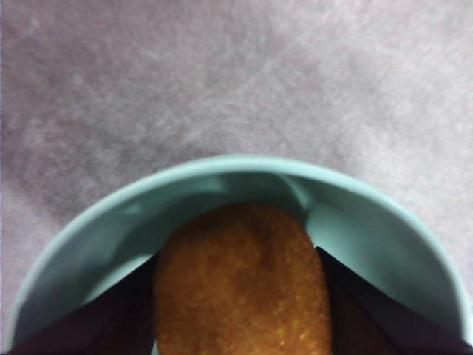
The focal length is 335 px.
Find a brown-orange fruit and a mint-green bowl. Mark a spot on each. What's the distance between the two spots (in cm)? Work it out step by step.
Brown-orange fruit: at (243, 284), depth ~ 8.5 cm
Mint-green bowl: at (97, 222), depth ~ 9.7 cm
Difference across the image ~ 4.4 cm
Depth difference = 9.7 - 8.5 = 1.2 cm
Distance = sqrt(difference across the image**2 + depth difference**2) = sqrt(4.4**2 + 1.2**2) = 4.6 cm
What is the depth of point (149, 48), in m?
0.117
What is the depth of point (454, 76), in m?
0.124
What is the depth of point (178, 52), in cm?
11.8
